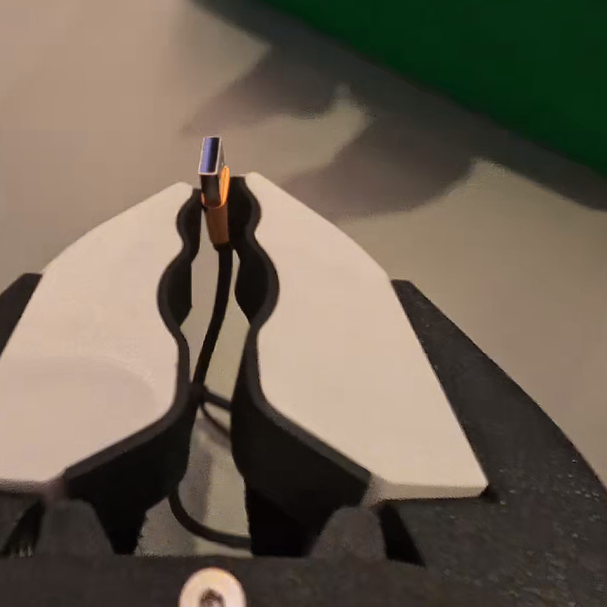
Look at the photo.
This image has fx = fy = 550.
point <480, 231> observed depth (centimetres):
28.9
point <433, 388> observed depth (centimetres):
8.2
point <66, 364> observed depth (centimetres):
7.5
